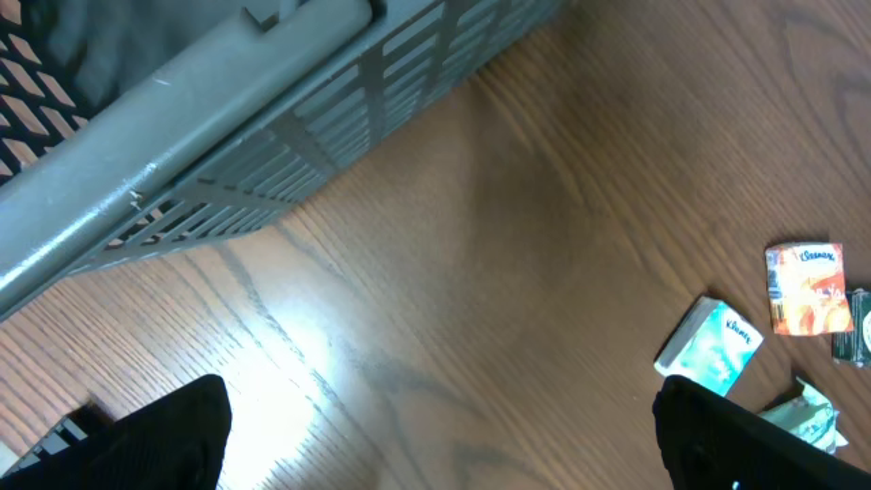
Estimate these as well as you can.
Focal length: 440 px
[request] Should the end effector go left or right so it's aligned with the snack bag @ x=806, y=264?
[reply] Right, no doubt.
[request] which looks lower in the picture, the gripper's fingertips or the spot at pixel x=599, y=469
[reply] In the picture, the spot at pixel x=599, y=469 appears lower than the gripper's fingertips.
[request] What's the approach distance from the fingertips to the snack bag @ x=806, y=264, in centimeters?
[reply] Still 24.1 cm.
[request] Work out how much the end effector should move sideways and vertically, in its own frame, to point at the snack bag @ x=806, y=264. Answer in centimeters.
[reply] Move the gripper 29.7 cm to the right and 9.7 cm down.
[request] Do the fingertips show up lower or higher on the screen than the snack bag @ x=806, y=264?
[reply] The fingertips are lower in the frame.
